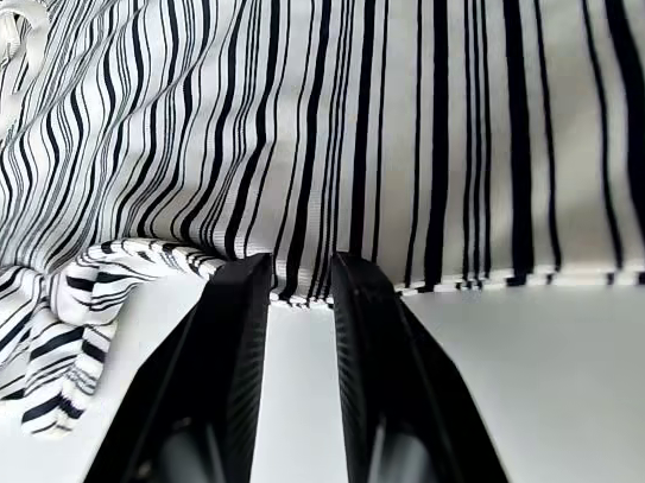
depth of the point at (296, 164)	0.124 metres
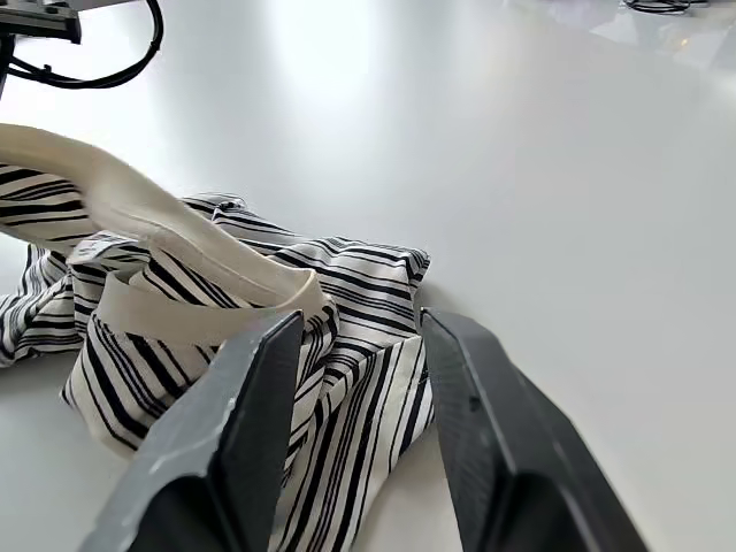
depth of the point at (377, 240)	0.239 metres
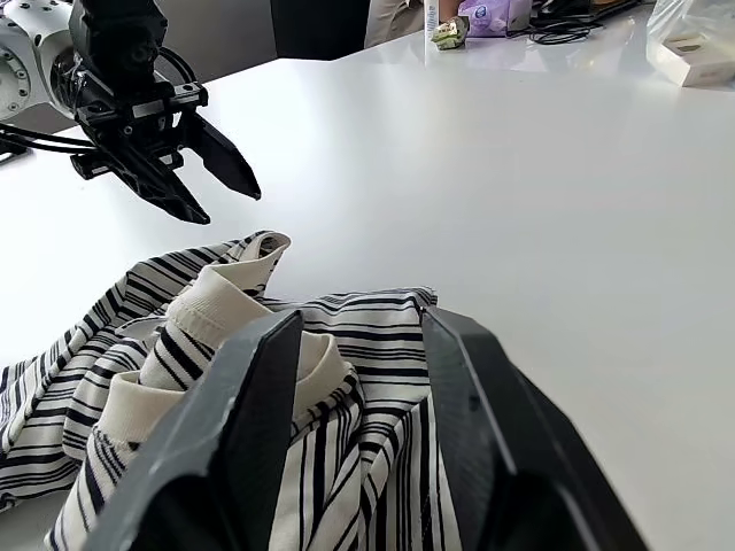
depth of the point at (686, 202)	0.243 metres
